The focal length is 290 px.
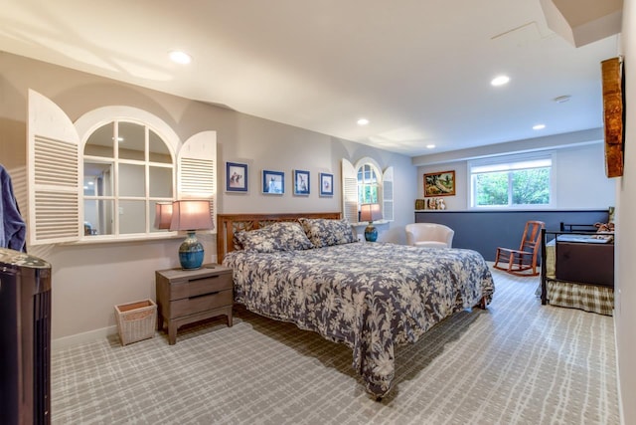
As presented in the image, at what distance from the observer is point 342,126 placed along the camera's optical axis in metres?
4.22

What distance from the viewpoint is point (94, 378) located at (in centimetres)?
198

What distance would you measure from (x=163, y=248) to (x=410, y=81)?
9.76ft

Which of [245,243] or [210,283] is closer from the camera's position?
[210,283]

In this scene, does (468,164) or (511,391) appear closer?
(511,391)

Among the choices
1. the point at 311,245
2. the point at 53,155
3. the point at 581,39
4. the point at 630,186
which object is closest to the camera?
the point at 630,186

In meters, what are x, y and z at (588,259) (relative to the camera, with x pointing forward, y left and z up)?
(2.90, -2.73, -0.47)

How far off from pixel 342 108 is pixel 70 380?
3457 millimetres

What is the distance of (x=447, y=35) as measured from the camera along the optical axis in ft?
6.73

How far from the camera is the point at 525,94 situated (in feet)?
10.2

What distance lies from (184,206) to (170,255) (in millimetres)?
660

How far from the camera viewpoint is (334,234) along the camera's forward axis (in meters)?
3.86

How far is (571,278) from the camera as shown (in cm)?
300

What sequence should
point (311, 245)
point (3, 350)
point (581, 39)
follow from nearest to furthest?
1. point (3, 350)
2. point (581, 39)
3. point (311, 245)

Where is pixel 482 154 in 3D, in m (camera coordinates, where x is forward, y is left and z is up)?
(5.55, -3.17, 1.11)

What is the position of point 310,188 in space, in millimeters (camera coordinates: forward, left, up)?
(4348, 113, 360)

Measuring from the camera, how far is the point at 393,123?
4.10 metres

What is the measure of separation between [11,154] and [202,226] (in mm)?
1474

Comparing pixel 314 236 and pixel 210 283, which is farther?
pixel 314 236

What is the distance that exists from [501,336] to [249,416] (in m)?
2.17

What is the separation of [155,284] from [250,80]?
220 cm

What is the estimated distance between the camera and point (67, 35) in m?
2.01

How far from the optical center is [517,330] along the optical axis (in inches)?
103
